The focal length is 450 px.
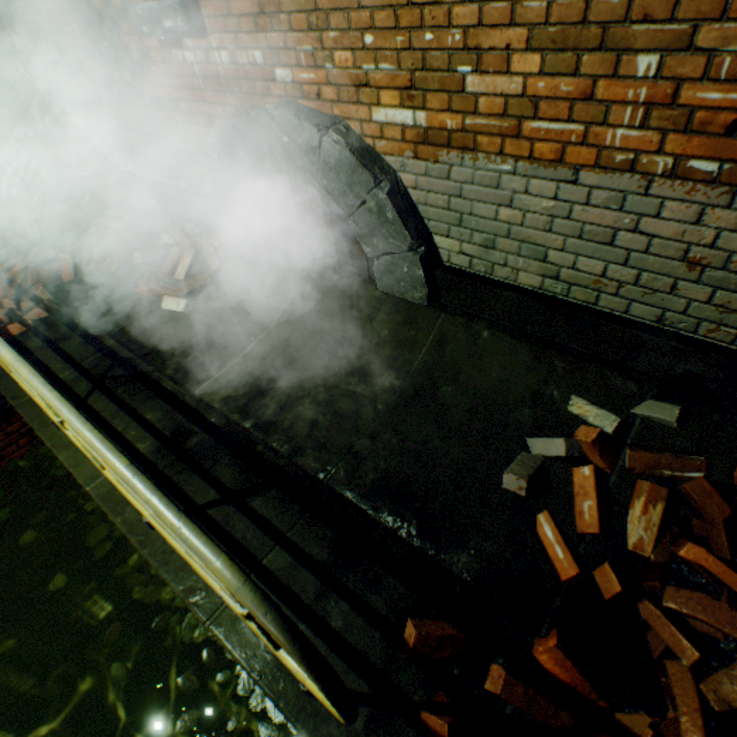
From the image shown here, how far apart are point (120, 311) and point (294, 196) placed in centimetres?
198

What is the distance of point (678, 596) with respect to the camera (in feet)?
6.11

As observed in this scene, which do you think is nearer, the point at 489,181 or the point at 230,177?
the point at 489,181

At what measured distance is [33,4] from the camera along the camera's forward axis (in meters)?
4.28

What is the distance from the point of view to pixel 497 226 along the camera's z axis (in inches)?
100

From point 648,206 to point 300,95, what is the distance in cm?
220

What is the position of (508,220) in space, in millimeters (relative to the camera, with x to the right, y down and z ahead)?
(788, -831, 2479)

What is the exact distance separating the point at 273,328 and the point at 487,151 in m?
2.00

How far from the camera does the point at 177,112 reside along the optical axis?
151 inches

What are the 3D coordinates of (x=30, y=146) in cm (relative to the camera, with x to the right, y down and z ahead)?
(-396, -262, 520)

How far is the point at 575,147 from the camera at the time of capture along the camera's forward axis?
2.04 meters

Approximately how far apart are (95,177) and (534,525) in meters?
5.69

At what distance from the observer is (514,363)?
2673mm

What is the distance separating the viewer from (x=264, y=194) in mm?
3728

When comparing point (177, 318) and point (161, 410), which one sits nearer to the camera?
point (161, 410)

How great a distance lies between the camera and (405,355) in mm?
2987

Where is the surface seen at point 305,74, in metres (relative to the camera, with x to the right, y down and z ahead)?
(-0.39, -1.85, 2.74)

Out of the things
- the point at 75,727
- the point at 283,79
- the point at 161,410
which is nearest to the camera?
the point at 283,79

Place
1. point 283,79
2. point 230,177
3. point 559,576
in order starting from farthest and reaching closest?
point 230,177, point 283,79, point 559,576

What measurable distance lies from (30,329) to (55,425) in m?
1.60

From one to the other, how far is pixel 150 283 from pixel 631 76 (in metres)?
3.95

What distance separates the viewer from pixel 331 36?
2469 millimetres

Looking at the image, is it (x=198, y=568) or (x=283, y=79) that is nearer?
(x=198, y=568)
